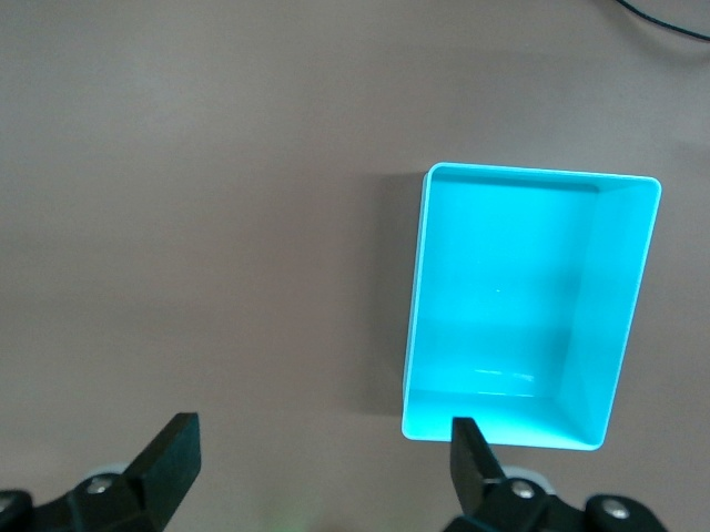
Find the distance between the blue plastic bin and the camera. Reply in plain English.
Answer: The distance from the camera to the blue plastic bin comes out to 565 mm.
